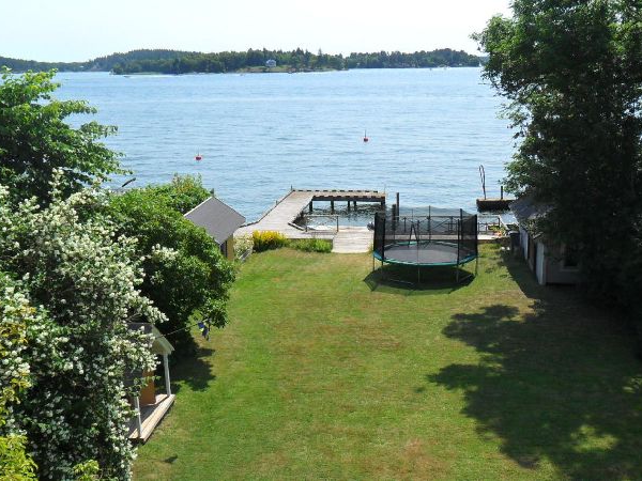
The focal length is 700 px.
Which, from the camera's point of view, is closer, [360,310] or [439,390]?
[439,390]

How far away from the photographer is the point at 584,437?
18.8m

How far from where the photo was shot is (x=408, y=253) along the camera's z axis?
1473 inches

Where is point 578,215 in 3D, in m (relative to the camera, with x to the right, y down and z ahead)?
(9.85, -0.96, 26.64)

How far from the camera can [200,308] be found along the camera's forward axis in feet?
78.5

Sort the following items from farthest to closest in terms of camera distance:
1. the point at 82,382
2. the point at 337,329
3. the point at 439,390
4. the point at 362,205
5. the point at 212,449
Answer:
1. the point at 362,205
2. the point at 337,329
3. the point at 439,390
4. the point at 212,449
5. the point at 82,382

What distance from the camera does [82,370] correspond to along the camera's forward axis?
12.4 meters

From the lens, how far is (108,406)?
13347mm

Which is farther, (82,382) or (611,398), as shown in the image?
(611,398)

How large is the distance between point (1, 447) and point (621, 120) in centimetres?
2401

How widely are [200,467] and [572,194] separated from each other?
676 inches

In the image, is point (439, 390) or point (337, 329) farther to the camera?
point (337, 329)

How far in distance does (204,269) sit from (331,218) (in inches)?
1509

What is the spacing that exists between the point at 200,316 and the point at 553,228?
47.3 feet

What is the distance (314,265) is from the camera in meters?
38.0

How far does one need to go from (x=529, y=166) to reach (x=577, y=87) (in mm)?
4351

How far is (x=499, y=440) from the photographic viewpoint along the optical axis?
18.9 m

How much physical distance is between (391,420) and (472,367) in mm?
5051

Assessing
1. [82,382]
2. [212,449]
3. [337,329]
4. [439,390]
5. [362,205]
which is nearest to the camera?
[82,382]

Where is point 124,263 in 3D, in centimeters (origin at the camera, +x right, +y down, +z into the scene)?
(-396, 46, 1402)

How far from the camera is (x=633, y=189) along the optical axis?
26067 mm

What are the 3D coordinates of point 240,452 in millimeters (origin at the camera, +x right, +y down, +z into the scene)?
(-2155, 5667, 18540)

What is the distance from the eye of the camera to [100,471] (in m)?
13.9
